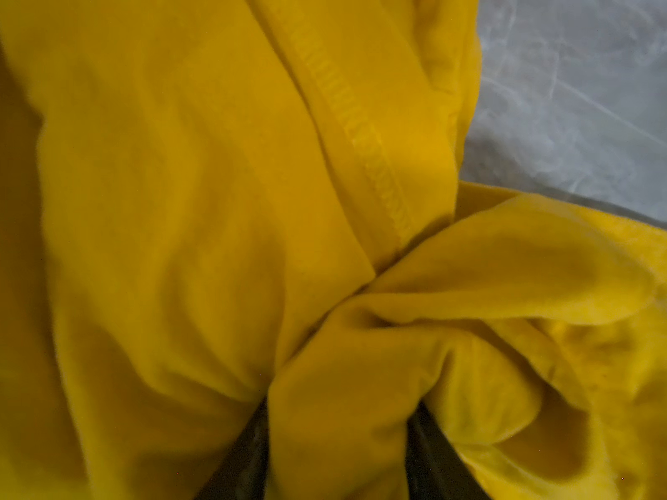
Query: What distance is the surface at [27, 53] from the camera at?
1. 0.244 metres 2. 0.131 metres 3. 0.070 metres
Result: 3. 0.070 metres
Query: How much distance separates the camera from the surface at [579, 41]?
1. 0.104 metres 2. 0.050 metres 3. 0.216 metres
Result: 1. 0.104 metres
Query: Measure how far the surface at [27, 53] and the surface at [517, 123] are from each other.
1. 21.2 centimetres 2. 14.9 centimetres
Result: 2. 14.9 centimetres
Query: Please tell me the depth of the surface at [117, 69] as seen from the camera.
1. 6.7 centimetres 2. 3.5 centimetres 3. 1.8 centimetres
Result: 1. 6.7 centimetres
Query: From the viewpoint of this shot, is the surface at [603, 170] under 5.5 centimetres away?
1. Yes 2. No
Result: 2. No
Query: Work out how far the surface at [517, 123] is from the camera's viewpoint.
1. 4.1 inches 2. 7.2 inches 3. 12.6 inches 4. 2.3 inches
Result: 1. 4.1 inches
